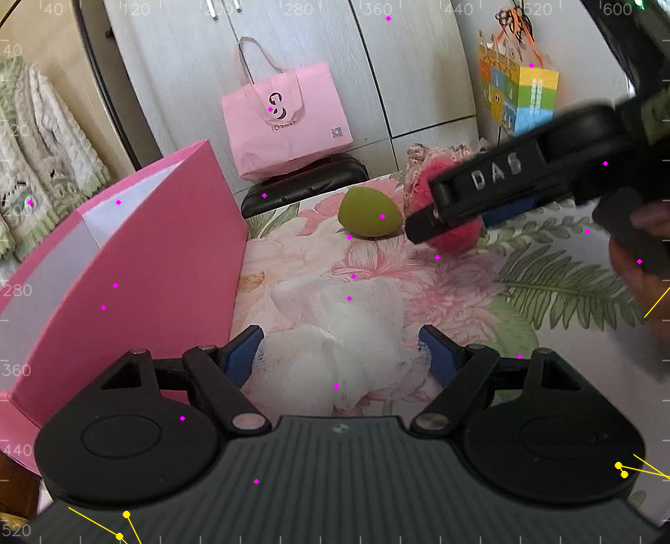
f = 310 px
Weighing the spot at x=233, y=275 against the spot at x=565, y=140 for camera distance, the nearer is the spot at x=565, y=140.
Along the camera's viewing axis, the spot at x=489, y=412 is 6 centimetres out.
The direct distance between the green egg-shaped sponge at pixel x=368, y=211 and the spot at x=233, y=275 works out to 12 centimetres.
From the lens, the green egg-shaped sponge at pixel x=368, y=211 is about 25 centimetres away.
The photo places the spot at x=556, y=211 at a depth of 22 centimetres.
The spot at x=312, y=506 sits 4 centimetres from the camera.
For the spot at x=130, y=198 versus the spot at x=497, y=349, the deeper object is the spot at x=130, y=198.
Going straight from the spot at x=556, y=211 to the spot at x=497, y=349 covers 15 centimetres.
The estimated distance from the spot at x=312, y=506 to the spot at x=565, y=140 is 13 centimetres.
